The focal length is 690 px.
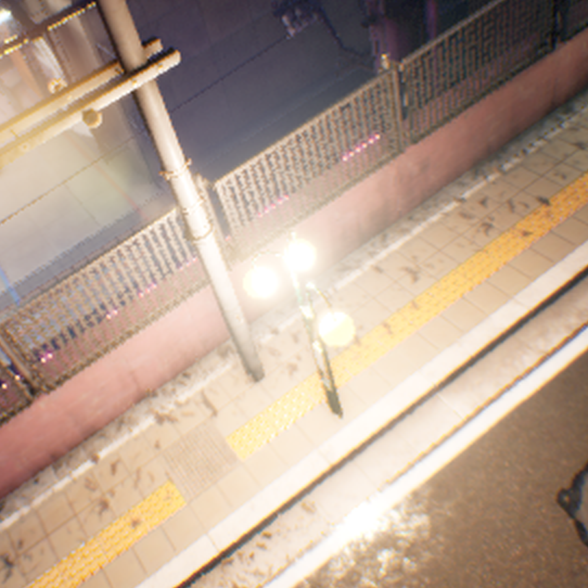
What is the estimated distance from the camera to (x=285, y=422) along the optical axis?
7636 mm

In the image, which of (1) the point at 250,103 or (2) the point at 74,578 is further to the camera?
(1) the point at 250,103

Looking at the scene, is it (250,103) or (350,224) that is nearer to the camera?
(350,224)

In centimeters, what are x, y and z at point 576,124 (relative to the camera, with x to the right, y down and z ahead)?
(363, -230, 975)

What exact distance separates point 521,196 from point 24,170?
17797 mm

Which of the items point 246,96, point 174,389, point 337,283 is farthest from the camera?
point 246,96

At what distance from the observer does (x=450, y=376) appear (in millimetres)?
7793

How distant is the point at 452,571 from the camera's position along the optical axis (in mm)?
6714

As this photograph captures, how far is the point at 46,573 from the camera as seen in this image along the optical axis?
22.8ft

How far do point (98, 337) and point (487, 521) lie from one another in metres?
4.18

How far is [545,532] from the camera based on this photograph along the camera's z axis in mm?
6820

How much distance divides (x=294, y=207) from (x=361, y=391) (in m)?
2.10

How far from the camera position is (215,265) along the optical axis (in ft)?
21.4

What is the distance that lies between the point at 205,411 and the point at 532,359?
3.52 m

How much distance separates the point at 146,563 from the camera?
690cm

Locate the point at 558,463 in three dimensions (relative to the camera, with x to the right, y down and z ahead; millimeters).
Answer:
(2379, 1524, 7187)

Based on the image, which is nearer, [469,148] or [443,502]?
[443,502]

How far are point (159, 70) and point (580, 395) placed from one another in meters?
5.30

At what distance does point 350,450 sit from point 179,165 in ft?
11.4

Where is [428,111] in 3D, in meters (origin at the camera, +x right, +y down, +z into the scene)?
(1.50, -2.16, 8.27)

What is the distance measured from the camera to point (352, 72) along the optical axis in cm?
2204

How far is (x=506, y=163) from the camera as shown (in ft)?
31.2

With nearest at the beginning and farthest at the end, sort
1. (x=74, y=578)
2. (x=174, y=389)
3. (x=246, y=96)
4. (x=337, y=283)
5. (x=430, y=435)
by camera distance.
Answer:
1. (x=74, y=578)
2. (x=430, y=435)
3. (x=174, y=389)
4. (x=337, y=283)
5. (x=246, y=96)
